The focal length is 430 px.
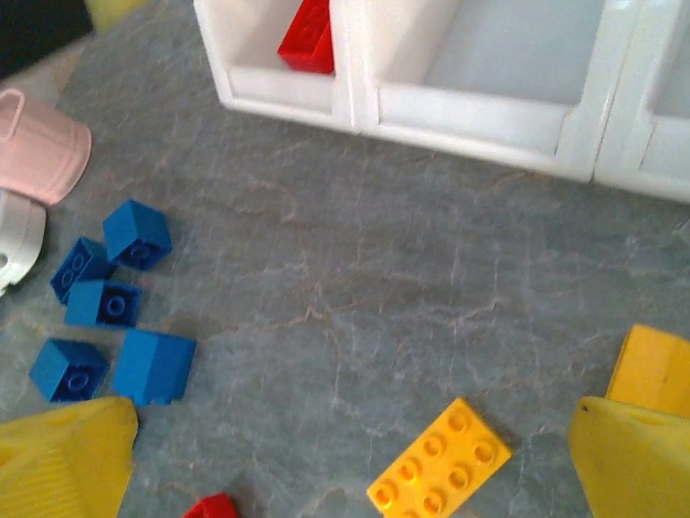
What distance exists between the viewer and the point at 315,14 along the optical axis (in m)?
0.265

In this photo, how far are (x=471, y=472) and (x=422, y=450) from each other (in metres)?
0.023

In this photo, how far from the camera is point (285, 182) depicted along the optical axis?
0.294 m

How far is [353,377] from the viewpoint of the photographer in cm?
23.2

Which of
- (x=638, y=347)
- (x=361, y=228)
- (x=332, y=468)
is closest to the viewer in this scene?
(x=638, y=347)

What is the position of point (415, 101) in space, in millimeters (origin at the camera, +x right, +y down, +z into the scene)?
(34, -77, 209)

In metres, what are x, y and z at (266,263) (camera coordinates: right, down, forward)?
(-0.051, 0.003, 0.283)

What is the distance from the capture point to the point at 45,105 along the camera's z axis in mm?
405

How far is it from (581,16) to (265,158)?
21.0 centimetres

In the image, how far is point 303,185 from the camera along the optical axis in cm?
28.7

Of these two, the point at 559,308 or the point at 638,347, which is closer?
the point at 638,347

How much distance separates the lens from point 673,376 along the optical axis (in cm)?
14.5

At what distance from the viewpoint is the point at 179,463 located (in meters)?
0.272

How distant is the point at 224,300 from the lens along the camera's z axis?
0.292 m

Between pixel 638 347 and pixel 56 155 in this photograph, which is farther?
pixel 56 155

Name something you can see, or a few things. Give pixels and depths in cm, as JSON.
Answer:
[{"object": "flat yellow brick", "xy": [439, 472], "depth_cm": 19.0}, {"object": "pink cup", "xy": [33, 145], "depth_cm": 38.7}]

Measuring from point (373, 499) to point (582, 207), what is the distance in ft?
0.550

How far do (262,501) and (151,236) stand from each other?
19.5cm
